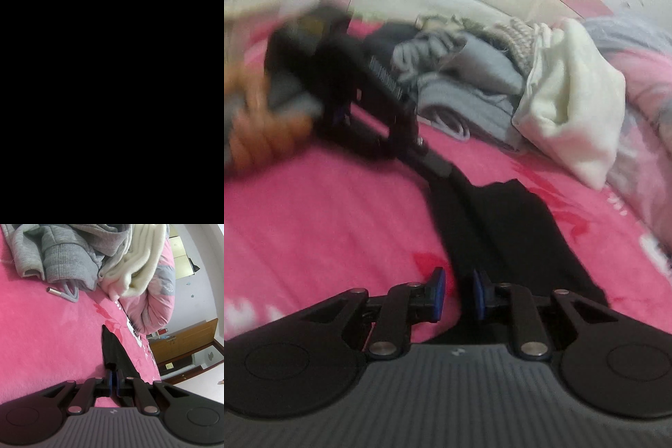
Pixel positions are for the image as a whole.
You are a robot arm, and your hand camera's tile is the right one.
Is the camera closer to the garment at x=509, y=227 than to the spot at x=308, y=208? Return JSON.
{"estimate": false}
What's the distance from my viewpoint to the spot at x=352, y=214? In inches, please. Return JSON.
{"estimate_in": 6.6}
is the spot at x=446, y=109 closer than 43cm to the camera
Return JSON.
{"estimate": true}
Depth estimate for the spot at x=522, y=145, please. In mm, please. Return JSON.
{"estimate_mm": 371}
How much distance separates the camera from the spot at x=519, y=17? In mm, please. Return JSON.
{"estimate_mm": 737}
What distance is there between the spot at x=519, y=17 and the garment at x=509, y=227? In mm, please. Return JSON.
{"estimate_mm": 1002}
